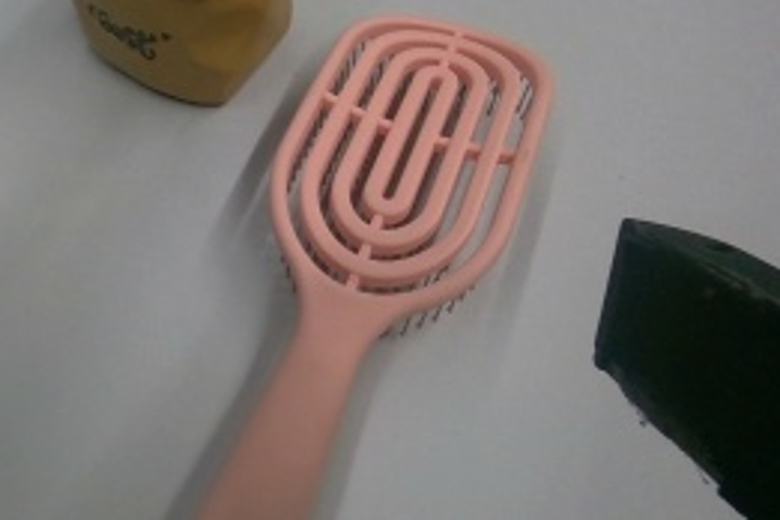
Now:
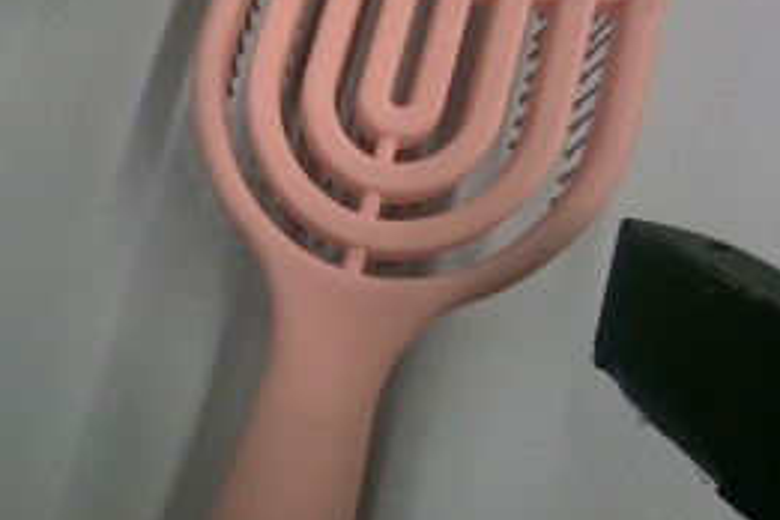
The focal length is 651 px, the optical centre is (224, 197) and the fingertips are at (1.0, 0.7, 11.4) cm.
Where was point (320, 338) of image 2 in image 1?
[326, 323]
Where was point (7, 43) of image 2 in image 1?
[153, 148]
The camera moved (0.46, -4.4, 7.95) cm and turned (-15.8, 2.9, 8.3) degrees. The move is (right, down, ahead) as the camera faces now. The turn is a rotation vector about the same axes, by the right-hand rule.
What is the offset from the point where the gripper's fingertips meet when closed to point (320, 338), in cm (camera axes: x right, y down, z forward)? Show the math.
In image 1: (326, 323)
Lens distortion: small
Without the rotation = (326, 323) rotated by (15.8, -2.9, -8.3) degrees = (295, 129)
Parallax in y = 129 − 338 = -209 px
Pixels from centre = 129 − 197 = -68 px
Depth = (focal length × move down − pixels from centre × move ahead) ÷ parallax = (651 × (-4.4) − (-68) × 7.95) ÷ (-209) = (-2864.4 − (-540.6)) ÷ (-209) = -2323.8 ÷ (-209) = 11.1 cm
Right of the camera = (x − centre x) × depth ÷ focal length = (320 − 224) × 11.1 ÷ 651 = 1.6 cm
Down from the camera = (y − centre y) × depth ÷ focal length = (338 − 197) × 11.1 ÷ 651 = 2.4 cm
From the fingertips = (right, down, depth) − fingertips = (1.6, 2.4, 11.1) − (1.0, 0.7, 11.4) = (0.6, 1.7, -0.3) cm
Between the fingers? maybe
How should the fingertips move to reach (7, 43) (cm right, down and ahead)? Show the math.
In image 1: (153, 148)
Lens distortion: small
Without the rotation = (153, 148) rotated by (15.8, -2.9, -8.3) degrees = (94, -27)
Parallax in x = 94 − 7 = 87 px
Pixels from centre = 94 − 224 = -130 px
Depth = (focal length × move right − pixels from centre × move ahead) ÷ parallax = (651 × 0.46 − (-130) × 7.95) ÷ 87 = (299.46 − (-1033.5)) ÷ 87 = 1332.96 ÷ 87 = 15.3 cm
Right of the camera = (x − centre x) × depth ÷ focal length = (7 − 224) × 15.3 ÷ 651 = -5.1 cm
Down from the camera = (y − centre y) × depth ÷ focal length = (43 − 197) × 15.3 ÷ 651 = -3.6 cm
From the fingertips = (right, down, depth) − fingertips = (-5.1, -3.6, 15.3) − (1.0, 0.7, 11.4) = (-6.1, -4.3, 3.9) cm
Between the fingers? no
